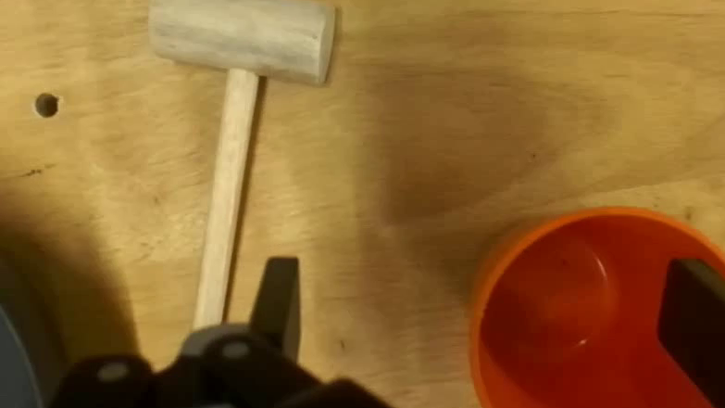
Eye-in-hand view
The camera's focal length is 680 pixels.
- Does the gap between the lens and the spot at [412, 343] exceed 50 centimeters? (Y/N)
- N
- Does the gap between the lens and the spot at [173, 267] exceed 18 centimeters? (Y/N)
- Y
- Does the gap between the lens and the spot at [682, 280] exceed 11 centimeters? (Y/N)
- Y
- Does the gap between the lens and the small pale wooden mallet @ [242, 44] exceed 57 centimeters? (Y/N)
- N
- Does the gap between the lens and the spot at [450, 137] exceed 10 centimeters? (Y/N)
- Y
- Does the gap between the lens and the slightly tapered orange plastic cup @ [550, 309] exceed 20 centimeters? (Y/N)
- Y
